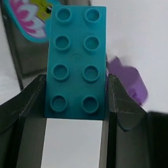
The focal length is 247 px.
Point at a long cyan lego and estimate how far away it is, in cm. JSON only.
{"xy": [77, 58], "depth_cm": 13.3}
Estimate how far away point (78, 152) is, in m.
0.332
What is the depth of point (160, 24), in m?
0.316
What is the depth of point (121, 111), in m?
0.090
